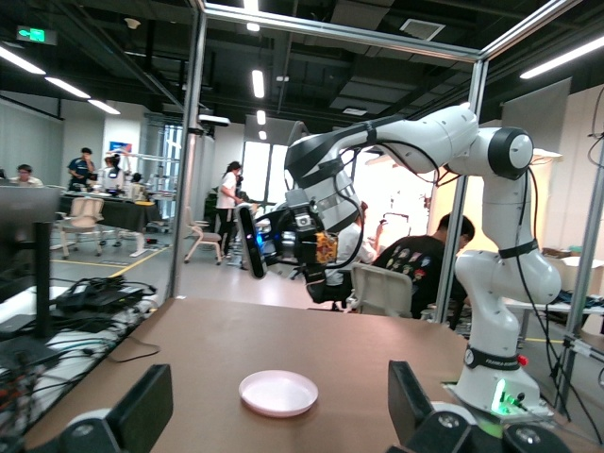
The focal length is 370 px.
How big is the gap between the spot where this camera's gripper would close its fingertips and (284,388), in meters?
0.81

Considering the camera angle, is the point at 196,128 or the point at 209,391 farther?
the point at 196,128

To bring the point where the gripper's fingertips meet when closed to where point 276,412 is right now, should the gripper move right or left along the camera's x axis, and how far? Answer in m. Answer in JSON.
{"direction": "left", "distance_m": 0.052}

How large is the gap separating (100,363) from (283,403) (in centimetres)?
48.9

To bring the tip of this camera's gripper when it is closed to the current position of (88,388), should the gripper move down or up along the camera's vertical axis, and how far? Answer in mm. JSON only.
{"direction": "down", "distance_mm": 291}

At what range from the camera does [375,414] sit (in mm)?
851

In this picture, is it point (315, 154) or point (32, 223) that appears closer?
point (315, 154)

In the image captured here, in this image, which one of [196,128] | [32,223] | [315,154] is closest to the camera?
[315,154]

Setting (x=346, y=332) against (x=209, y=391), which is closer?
(x=209, y=391)

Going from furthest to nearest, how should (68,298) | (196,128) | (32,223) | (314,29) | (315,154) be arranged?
(314,29)
(196,128)
(68,298)
(32,223)
(315,154)

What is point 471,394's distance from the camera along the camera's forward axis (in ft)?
3.08

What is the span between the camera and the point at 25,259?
1038 millimetres

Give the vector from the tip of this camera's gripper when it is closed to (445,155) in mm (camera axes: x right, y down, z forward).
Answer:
(300, -217, 585)

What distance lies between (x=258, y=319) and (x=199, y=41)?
1099mm

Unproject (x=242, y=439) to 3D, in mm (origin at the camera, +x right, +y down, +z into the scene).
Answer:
(-123, 408, 710)

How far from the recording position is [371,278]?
2336mm

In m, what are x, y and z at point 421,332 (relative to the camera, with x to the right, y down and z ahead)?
(0.473, 0.415, 1.483)

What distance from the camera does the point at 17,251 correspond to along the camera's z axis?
99.0 cm

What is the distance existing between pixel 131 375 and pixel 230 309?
2.024 ft

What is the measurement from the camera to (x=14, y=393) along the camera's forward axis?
692mm

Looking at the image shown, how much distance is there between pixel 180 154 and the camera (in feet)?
4.72

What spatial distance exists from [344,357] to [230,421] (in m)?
0.49

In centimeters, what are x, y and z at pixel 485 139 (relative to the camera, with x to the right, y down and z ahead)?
(38.7, -19.6, 77.9)

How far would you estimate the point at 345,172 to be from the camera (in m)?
0.69

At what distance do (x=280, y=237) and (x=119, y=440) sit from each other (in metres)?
0.52

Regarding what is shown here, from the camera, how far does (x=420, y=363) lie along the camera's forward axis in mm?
1165

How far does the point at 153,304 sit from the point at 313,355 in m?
0.68
